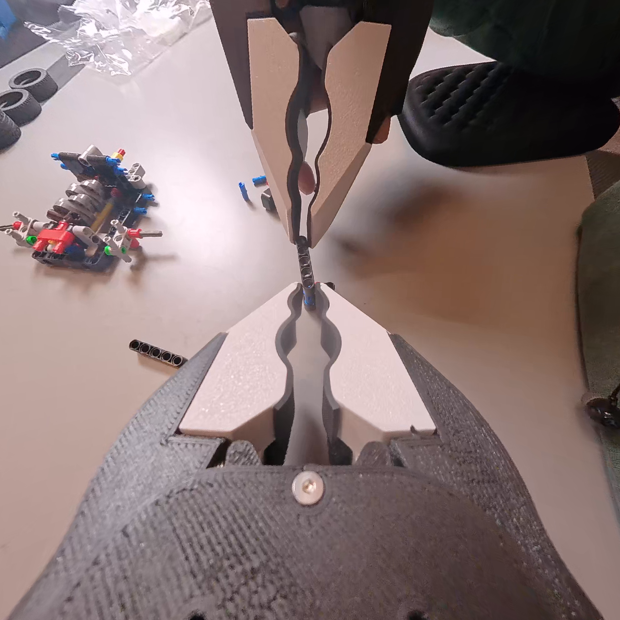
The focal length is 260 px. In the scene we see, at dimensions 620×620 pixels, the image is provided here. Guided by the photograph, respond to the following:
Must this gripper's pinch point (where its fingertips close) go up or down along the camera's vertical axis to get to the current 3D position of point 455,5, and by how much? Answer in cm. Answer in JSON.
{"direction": "up", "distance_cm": 19.9}

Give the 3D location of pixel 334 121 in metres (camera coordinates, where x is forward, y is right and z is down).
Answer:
(0.125, 0.012, -0.091)

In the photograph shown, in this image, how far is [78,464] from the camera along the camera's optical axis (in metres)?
0.148

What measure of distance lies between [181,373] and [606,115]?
374mm

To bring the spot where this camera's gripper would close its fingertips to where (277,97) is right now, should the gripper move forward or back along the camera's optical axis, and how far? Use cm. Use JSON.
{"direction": "back", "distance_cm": 2.6}

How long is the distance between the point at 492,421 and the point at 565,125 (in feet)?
0.839

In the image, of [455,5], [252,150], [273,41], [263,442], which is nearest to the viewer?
[263,442]

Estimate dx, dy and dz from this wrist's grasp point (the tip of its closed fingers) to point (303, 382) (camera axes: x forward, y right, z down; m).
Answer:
(0.009, -0.004, 0.060)

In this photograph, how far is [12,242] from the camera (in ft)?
0.713

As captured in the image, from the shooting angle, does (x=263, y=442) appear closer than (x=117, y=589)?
No

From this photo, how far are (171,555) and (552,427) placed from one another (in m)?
0.191

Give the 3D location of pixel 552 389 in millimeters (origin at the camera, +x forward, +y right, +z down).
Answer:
(154, 144, 47)

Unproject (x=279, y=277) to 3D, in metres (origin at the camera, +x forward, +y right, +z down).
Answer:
(0.194, -0.023, -0.024)

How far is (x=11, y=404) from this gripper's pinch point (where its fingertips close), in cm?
20.1

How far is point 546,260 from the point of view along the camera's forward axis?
0.189 m

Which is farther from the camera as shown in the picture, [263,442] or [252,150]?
[252,150]

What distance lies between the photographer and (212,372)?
8.0cm

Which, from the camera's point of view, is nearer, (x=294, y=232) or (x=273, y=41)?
(x=273, y=41)

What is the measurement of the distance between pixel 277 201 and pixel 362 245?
78 millimetres

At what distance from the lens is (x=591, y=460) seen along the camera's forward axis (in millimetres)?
138

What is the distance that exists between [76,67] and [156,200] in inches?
11.25

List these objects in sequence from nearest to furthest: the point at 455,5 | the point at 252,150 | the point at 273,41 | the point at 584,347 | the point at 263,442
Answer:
the point at 263,442, the point at 273,41, the point at 584,347, the point at 455,5, the point at 252,150

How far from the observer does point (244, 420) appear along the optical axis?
0.217ft

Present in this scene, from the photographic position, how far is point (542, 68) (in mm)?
224

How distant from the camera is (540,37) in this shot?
0.201m

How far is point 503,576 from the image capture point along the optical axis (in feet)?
0.132

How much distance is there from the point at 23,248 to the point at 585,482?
412 mm
